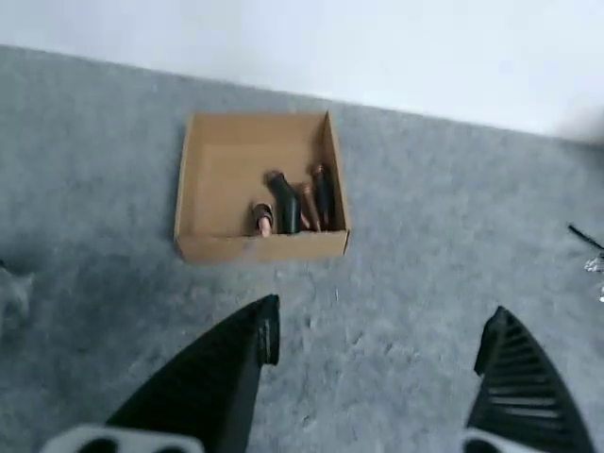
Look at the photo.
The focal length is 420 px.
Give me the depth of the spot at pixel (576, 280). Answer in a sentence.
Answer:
The z-distance from the camera to the spot at pixel (576, 280) is 15.9 inches.
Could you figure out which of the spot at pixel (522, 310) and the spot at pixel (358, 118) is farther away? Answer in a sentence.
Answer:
In this photo, of the spot at pixel (522, 310) and the spot at pixel (358, 118), the more distant one is the spot at pixel (358, 118).
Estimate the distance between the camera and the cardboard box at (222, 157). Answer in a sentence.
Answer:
Along the camera's viewing axis, the cardboard box at (222, 157) is 18.3 inches out.
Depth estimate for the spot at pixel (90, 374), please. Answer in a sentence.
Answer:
From the lens, the spot at pixel (90, 374) is about 13.3 inches away.
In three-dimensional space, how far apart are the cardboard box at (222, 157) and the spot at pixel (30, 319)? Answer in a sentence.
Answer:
The distance separating the cardboard box at (222, 157) and the spot at pixel (30, 319) is roughly 9.2 inches.
